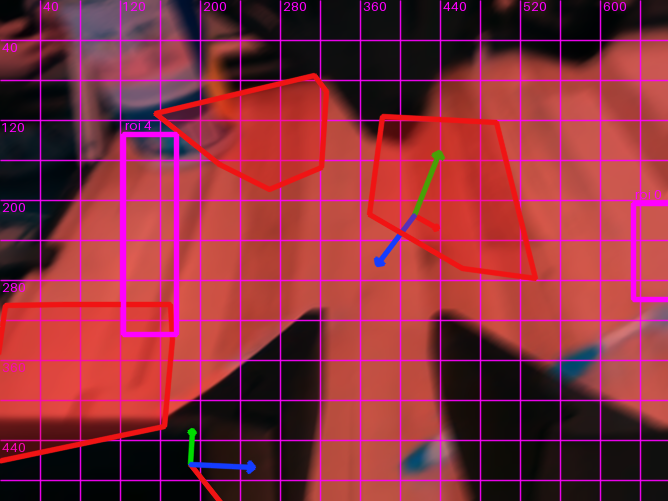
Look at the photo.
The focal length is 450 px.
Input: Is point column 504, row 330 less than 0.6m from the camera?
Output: Yes.
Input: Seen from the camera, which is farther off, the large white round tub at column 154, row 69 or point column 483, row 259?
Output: I think the large white round tub at column 154, row 69.
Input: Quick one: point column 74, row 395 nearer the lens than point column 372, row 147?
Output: Yes.
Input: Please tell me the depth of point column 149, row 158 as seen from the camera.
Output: Maybe 0.444m.
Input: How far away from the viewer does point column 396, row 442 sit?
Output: Close to 0.230m.
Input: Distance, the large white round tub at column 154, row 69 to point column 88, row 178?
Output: I get 0.155m.
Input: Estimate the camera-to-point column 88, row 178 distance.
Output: Point column 88, row 178 sits about 0.460m away.
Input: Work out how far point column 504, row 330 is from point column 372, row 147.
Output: Close to 0.217m.
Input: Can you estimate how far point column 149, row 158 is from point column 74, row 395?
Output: approx 0.243m
